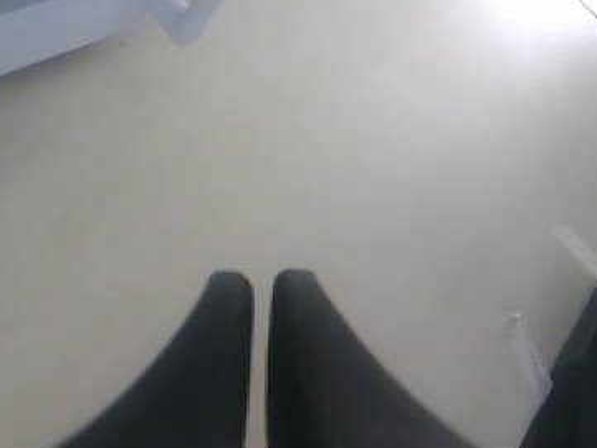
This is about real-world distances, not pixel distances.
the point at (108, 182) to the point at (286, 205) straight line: 11.1 cm.
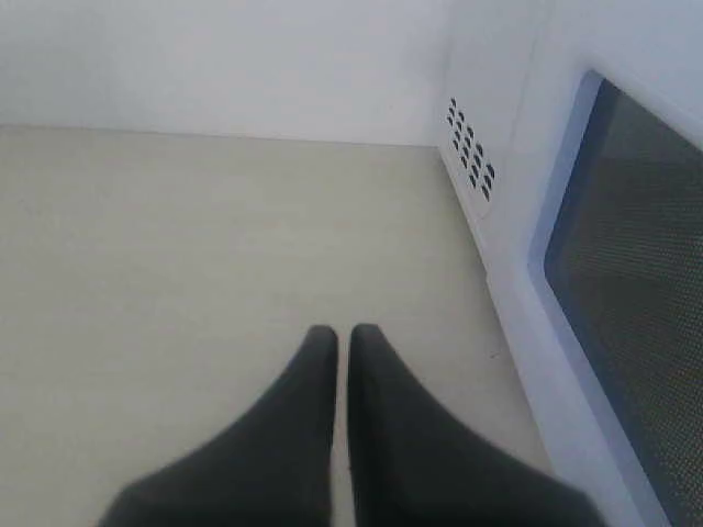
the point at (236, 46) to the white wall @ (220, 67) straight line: 3.0 cm.
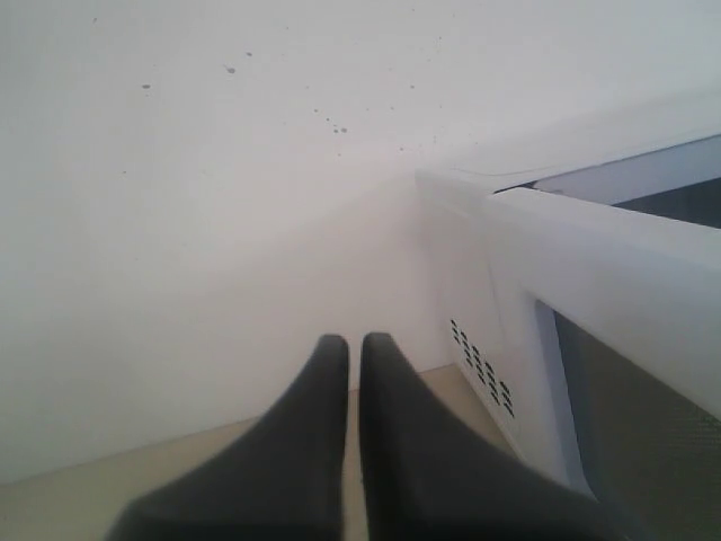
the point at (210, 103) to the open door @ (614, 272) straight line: 40.8 cm.
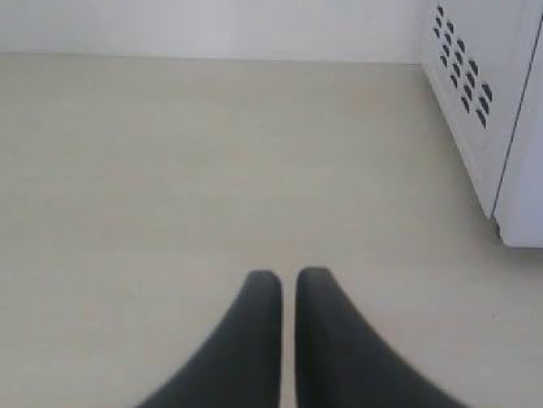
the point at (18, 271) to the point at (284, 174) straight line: 19.2 cm.
